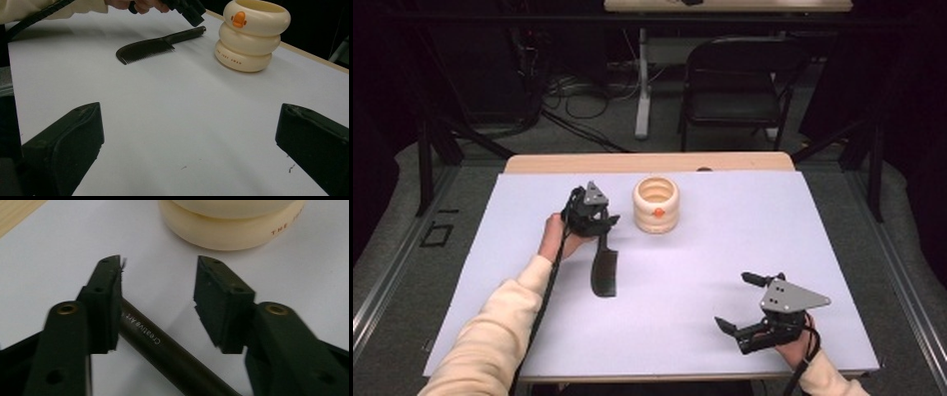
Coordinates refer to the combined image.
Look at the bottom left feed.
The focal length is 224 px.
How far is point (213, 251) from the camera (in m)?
0.163
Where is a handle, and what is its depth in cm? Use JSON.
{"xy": [167, 351], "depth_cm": 11.9}
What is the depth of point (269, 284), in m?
0.143
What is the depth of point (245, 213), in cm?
12.2
